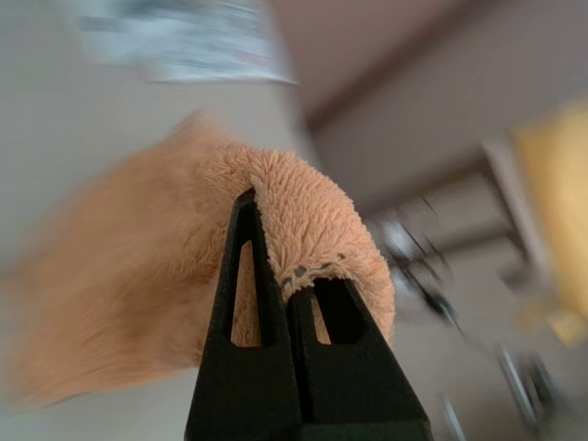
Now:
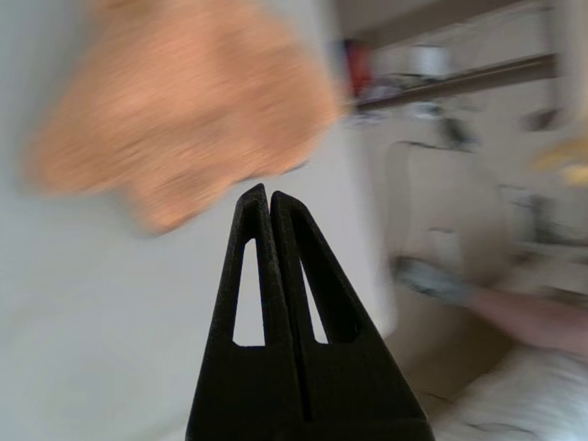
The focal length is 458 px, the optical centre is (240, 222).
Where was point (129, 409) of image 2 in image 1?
out of view
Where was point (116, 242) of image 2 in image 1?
[163, 404]
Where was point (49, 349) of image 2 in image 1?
out of view
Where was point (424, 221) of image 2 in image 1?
[423, 391]
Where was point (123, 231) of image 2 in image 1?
[169, 393]
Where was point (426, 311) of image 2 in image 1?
out of view
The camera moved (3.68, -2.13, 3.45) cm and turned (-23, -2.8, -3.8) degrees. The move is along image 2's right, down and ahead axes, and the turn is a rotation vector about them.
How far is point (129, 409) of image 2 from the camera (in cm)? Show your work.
In image 1: out of view, so can't triangulate
Depth ≈ 28.4 cm
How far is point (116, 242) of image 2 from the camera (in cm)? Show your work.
In image 1: (163, 404)
Lens distortion: small
Without the rotation = (163, 404) rotated by (23, 2.8, 3.8) degrees = (185, 207)
Parallax in x = 185 - 116 = 69 px
Pixels from centre = 185 - 240 = -55 px
Depth = (focal length * move right - pixels from centre * move ahead) / parallax = (458 * 3.68 - (-55) * 3.45) / 69 = (1685.44 - (-189.75)) / 69 = 1875.19 / 69 = 27.2 cm
